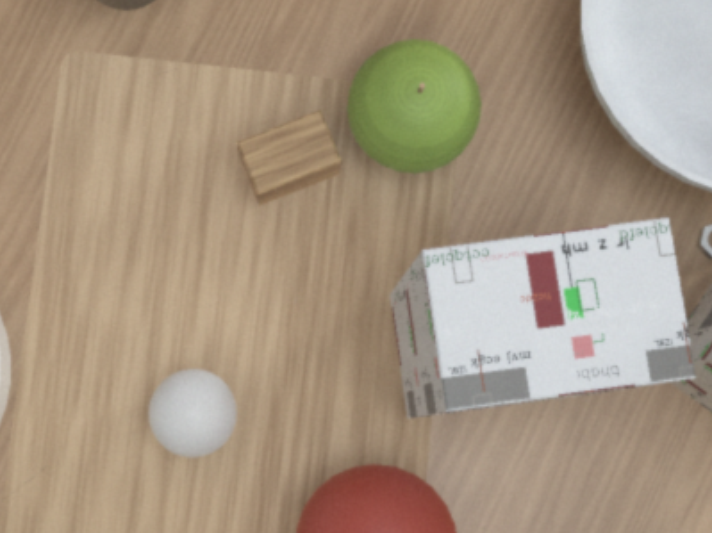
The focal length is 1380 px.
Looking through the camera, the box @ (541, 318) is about fifty-four centimetres away.
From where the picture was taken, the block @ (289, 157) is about sixty-seven centimetres away.
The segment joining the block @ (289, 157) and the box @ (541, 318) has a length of nineteen centimetres.
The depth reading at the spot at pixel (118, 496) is sixty-eight centimetres.
